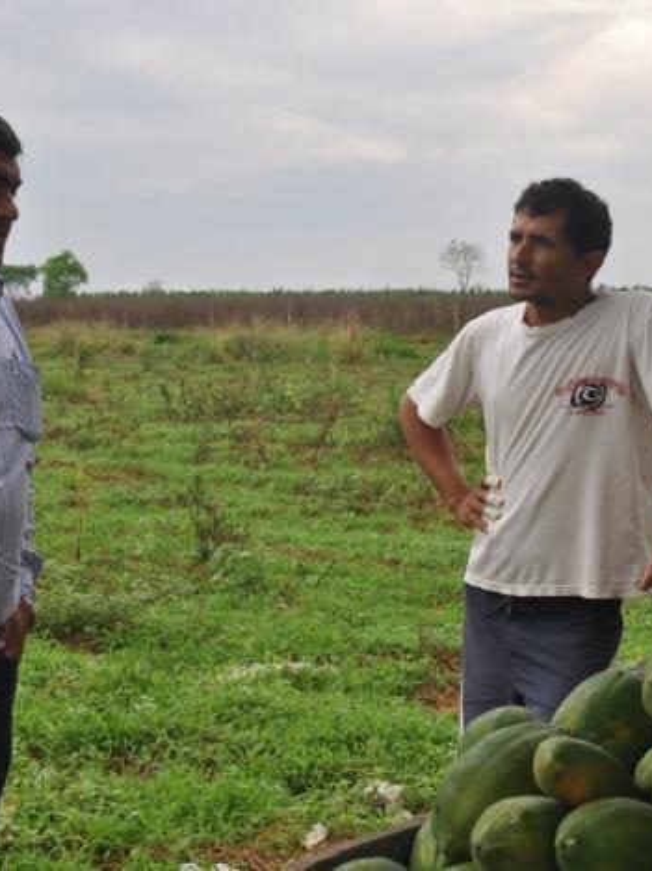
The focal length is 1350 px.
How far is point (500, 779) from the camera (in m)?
1.542
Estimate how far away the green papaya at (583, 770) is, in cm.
145.1
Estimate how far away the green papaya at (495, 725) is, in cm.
172.7
